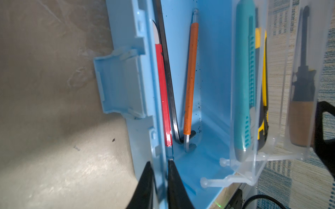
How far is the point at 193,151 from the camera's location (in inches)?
6.99

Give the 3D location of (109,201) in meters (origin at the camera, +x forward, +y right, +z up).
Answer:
(0.136, -0.067, -0.105)

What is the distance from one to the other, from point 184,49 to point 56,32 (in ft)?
0.45

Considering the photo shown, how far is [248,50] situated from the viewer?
0.356 feet

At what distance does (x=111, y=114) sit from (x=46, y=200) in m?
0.09

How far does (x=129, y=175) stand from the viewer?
0.488 feet

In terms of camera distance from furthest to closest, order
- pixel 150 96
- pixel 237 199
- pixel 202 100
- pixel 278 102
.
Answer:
pixel 278 102, pixel 237 199, pixel 202 100, pixel 150 96

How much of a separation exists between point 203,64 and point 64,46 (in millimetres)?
167

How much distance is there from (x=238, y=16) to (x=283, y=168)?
0.64 metres

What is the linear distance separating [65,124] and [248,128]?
17.2 cm

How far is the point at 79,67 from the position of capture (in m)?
0.10

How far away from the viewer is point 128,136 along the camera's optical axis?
14.0 cm

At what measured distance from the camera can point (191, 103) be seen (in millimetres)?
175

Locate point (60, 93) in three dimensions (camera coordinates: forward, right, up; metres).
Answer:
(0.096, -0.092, 0.009)

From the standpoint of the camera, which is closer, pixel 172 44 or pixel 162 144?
pixel 162 144

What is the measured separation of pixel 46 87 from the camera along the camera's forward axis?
0.09m

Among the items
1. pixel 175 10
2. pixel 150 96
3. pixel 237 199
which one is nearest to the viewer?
pixel 150 96

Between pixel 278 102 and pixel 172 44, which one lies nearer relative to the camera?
pixel 172 44

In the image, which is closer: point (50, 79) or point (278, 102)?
point (50, 79)

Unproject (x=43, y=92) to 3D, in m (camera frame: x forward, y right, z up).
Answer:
(0.089, -0.100, 0.009)

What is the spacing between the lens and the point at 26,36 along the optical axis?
79 mm

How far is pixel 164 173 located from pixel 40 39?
0.434 ft

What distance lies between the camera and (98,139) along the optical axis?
0.12 metres
